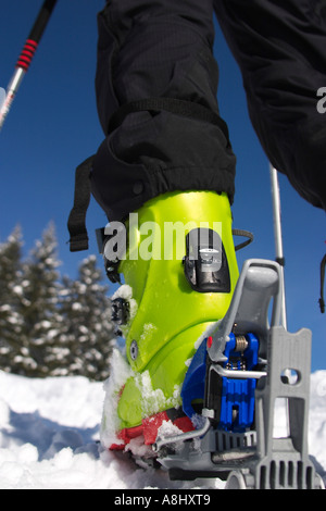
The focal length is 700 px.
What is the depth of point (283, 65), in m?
0.74
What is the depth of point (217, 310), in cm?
69.1
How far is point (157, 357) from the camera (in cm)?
70.8
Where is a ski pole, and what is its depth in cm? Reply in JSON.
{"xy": [278, 234], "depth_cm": 115.9}
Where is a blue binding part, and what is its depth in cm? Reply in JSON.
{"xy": [229, 386], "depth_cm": 62.2}
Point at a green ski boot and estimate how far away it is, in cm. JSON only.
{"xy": [166, 309], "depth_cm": 70.6}
